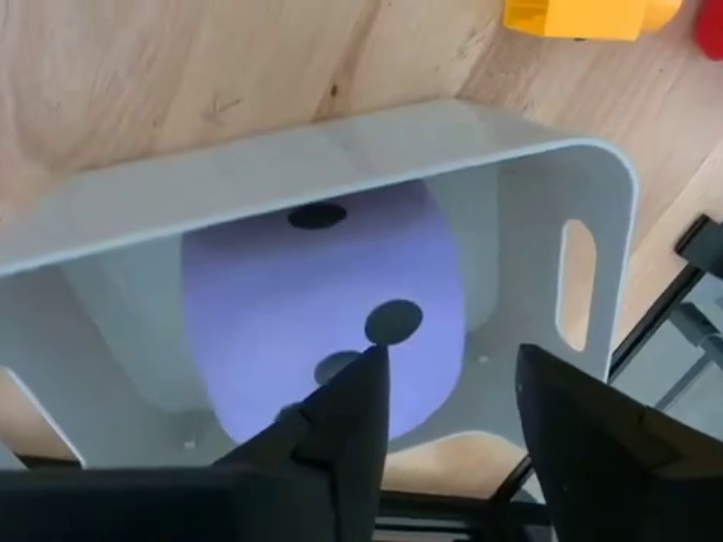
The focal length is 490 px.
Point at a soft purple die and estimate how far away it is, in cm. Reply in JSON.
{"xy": [318, 279], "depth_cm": 13.0}
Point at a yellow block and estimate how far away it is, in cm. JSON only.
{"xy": [609, 24], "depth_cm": 16.3}
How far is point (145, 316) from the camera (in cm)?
21.1
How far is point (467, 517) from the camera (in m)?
0.35
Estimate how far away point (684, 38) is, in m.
0.21
